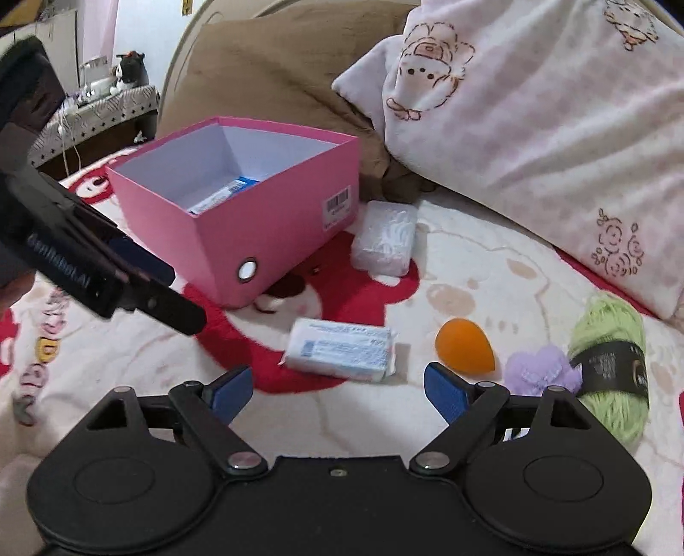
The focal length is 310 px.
I wonder if the surface at (333, 267) is further away from the camera than the surface at (208, 370). Yes or no?
yes
For this image, determine the depth of the surface at (443, 335). Answer in a sentence.
In this image, the depth of the surface at (443, 335) is roughly 0.236m.
How far is the surface at (244, 242) from me, looking through this camera? Answer in a sentence.
The camera sees the surface at (244, 242) at a depth of 0.251m.
Depth reading at the surface at (396, 318)? Answer in a sentence.
Seen from the camera, the surface at (396, 318) lies at a depth of 0.276m.
Report the depth value at the surface at (221, 325). Answer in a sentence.
The surface at (221, 325) appears at a camera distance of 0.270m.
What's the camera's distance to the surface at (264, 206)? Answer in a sentence.
The surface at (264, 206) has a depth from the camera of 0.249m.
